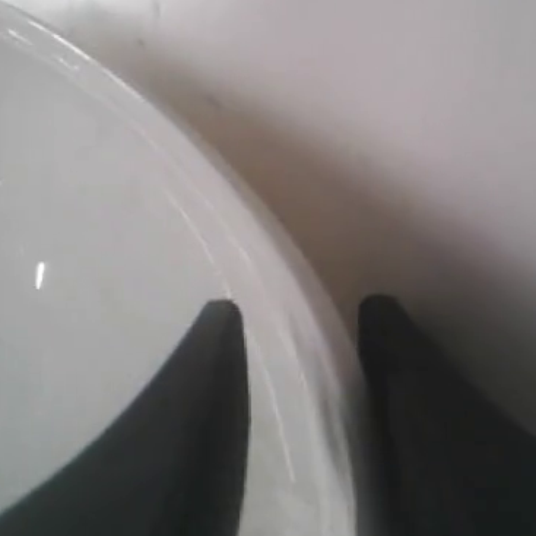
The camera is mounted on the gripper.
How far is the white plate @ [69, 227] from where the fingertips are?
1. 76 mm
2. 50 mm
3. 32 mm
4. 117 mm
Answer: 1
